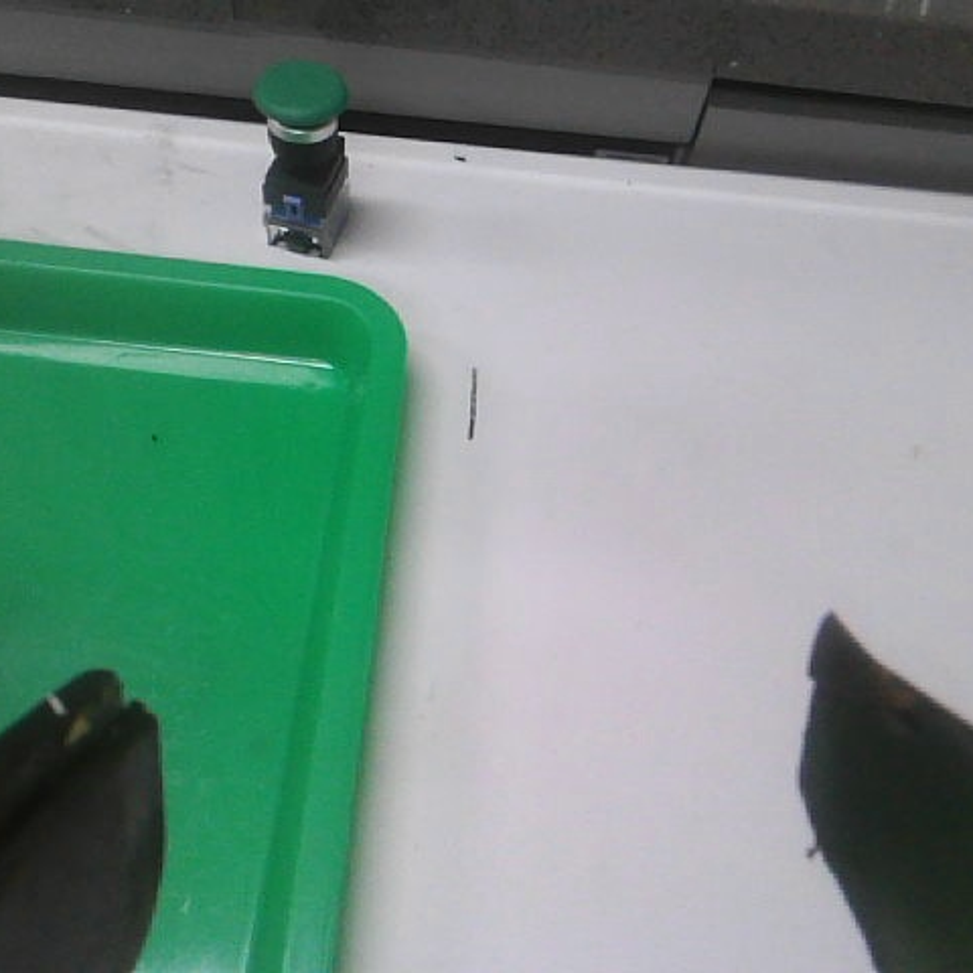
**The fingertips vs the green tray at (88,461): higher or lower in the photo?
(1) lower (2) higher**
1

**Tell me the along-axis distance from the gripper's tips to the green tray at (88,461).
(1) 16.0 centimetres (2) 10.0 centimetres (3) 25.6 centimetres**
3

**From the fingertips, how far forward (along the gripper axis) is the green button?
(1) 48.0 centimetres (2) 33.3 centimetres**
2

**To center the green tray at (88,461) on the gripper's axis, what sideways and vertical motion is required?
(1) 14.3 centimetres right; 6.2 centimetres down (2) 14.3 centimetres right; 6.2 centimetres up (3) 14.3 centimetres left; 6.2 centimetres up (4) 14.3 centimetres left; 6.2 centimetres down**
4

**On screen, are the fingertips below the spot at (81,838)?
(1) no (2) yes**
1

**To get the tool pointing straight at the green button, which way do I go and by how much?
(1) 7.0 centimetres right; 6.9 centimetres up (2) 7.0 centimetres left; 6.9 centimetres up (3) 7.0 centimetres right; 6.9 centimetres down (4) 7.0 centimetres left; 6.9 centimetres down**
2

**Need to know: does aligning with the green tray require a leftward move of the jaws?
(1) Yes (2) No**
1

